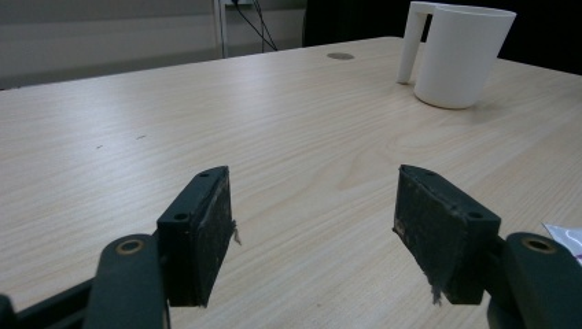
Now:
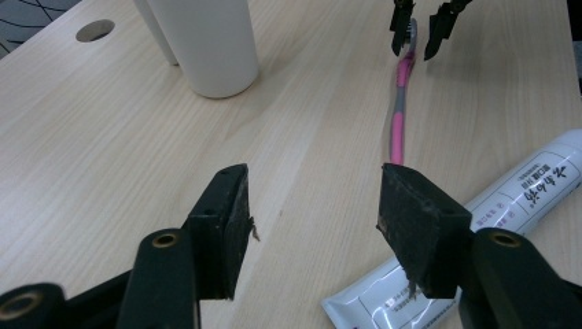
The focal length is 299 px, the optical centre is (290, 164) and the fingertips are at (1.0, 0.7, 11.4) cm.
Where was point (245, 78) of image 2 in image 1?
[465, 101]
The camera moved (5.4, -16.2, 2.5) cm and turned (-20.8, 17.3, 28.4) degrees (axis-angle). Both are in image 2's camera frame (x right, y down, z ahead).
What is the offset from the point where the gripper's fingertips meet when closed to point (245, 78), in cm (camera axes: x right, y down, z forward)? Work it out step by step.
Match in image 1: (465, 101)
Lens distortion: small
Without the rotation = (465, 101) rotated by (20.8, -17.3, -28.4) degrees = (303, -75)
Shift in y = -75 - 78 = -153 px
Pixels from centre = -75 - 164 = -239 px
Depth = (focal length * move down - pixels from centre * move ahead) / shift = (299 * (-16.2) - (-239) * 2.5) / (-153) = (-4843.8 - (-597.5)) / (-153) = -4246.3 / (-153) = 27.8 cm
Right of the camera = (x - centre x) * depth / focal length = (245 - 290) * 27.8 / 299 = -4.2 cm
Down from the camera = (y - centre y) * depth / focal length = (78 - 164) * 27.8 / 299 = -8.0 cm
From the fingertips = (right, down, depth) - fingertips = (-4.2, -8.0, 27.8) - (1.0, 0.7, 11.4) = (-5.2, -8.7, 16.4) cm
Is that point where the fingertips would close? no
